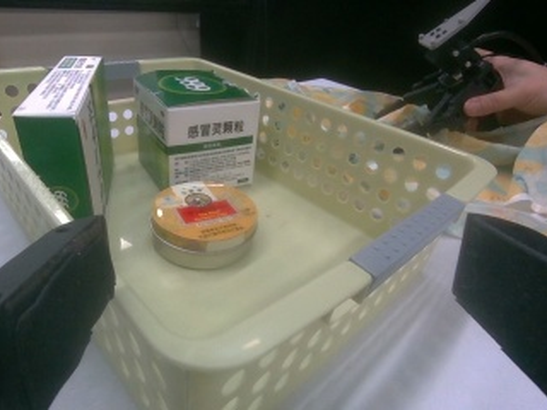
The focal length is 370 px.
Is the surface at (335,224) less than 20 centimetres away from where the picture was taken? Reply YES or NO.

NO

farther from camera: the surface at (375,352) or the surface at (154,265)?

The surface at (154,265)

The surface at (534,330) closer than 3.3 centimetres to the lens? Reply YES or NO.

NO

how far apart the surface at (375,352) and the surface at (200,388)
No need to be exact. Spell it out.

Twelve centimetres

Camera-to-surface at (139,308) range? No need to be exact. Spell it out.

Nine centimetres

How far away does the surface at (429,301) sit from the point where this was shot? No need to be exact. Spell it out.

Twenty-four centimetres

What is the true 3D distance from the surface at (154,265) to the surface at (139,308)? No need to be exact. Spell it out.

Fourteen centimetres

